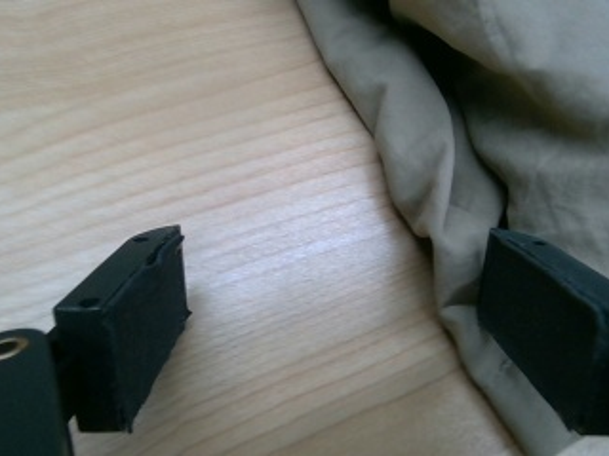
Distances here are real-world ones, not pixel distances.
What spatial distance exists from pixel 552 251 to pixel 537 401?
0.106 ft

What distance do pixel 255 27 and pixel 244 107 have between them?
4.4 cm

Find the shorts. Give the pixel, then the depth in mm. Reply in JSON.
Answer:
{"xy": [556, 122], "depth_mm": 103}

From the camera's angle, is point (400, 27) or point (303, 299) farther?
point (400, 27)

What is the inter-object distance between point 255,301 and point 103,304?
0.051 meters

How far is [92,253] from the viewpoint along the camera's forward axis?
0.356 feet

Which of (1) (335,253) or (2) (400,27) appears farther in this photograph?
(2) (400,27)

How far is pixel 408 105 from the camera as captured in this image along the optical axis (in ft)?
0.399

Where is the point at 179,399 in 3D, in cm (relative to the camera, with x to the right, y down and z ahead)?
(-2.9, 4.0, 9.4)

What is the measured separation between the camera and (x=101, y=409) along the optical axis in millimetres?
64

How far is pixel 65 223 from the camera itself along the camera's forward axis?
0.112 m

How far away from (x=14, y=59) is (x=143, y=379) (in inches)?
5.15

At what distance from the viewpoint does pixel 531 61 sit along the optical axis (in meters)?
0.098

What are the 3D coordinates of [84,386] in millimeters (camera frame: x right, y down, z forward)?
(-34, 25, 63)

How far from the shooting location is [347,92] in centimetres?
14.2

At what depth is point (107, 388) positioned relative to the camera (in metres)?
0.063

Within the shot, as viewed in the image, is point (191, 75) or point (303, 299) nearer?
point (303, 299)

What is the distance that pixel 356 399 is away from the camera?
0.099 m
